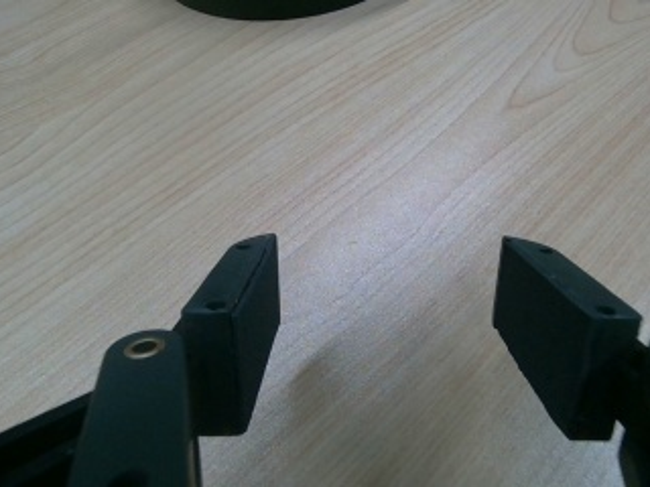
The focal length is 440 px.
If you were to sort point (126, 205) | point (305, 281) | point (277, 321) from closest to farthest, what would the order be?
point (277, 321) < point (305, 281) < point (126, 205)

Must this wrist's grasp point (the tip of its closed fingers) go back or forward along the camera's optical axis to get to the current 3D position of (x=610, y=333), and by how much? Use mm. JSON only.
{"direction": "back", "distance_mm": 47}

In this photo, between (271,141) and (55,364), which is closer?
(55,364)

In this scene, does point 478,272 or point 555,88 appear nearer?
point 478,272

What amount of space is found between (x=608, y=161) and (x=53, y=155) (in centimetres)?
20.5

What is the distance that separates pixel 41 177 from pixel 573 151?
19.5 cm

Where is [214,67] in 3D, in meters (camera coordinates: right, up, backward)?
(-0.048, 0.077, -0.195)

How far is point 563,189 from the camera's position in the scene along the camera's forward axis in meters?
0.143

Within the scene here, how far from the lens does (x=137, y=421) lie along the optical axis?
2.12 inches

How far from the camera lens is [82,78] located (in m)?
0.200

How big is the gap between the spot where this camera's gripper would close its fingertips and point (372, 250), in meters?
0.026

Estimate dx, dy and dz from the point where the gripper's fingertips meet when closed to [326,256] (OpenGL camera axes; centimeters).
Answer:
(-1.4, 0.3, -2.6)

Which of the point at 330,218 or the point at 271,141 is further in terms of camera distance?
the point at 271,141

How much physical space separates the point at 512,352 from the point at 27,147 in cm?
19.0

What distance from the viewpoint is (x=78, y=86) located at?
19.7 cm

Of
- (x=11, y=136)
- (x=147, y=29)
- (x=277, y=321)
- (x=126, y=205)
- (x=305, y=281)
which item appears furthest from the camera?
(x=147, y=29)

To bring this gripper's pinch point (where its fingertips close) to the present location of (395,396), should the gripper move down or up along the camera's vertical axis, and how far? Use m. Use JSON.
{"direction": "down", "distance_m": 0.032}

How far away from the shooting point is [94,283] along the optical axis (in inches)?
5.57

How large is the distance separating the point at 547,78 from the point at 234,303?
6.42 inches

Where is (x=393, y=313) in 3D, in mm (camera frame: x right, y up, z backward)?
(20, -20, -126)

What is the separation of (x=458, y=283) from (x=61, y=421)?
101 millimetres

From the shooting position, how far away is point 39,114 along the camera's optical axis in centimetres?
18.9

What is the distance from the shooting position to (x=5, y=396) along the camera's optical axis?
0.408ft

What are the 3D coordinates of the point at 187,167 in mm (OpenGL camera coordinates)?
(-50, 28, -164)

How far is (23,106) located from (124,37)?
56mm

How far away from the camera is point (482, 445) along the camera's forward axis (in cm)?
10.5

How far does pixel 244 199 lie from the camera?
6.05 inches
